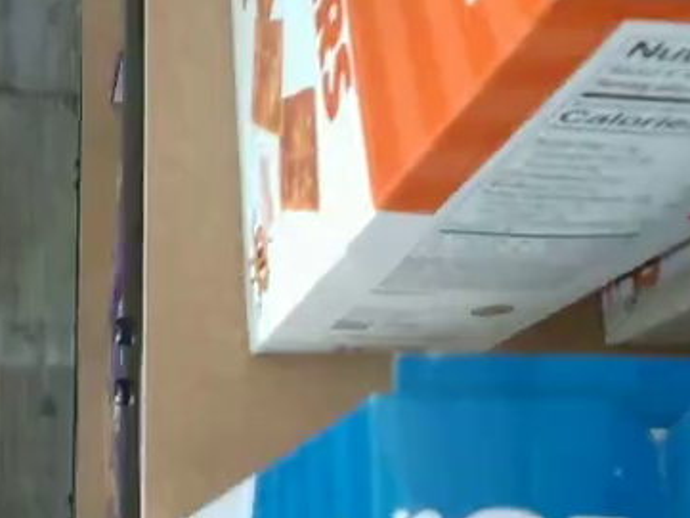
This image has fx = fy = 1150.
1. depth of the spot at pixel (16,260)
~1.049 m
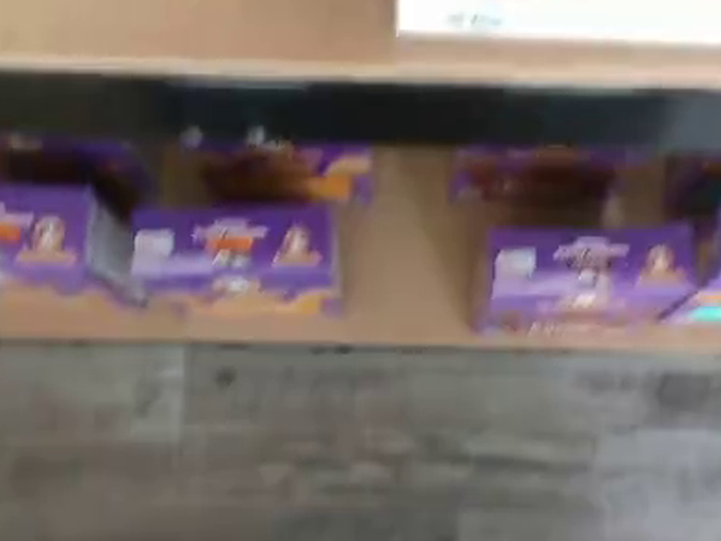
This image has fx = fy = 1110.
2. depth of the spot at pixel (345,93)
~0.325 m
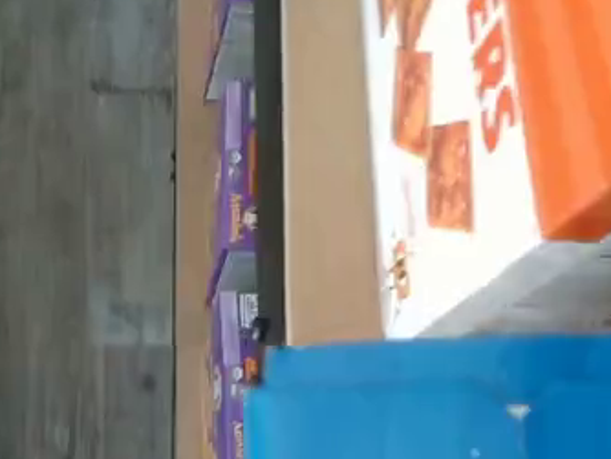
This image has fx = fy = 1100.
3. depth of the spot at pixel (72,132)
~1.114 m
